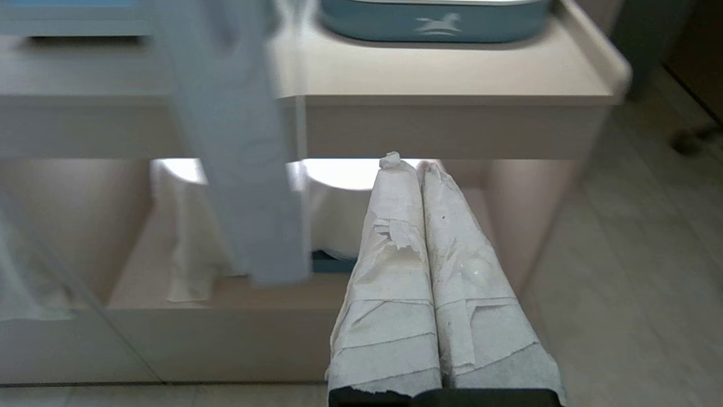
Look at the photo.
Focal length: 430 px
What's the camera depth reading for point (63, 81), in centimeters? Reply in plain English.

Point (63, 81) sits about 52.8 centimeters away.

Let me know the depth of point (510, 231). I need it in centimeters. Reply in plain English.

Close to 86.4 centimeters.

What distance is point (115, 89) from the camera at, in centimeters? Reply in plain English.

51.6 centimeters or so.

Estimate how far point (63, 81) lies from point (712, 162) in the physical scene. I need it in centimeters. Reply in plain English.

The distance is about 218.8 centimeters.

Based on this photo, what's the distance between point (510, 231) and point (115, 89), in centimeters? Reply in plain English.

It comes to 70.9 centimeters.

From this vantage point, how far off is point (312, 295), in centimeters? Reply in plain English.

Maybe 89.1 centimeters.

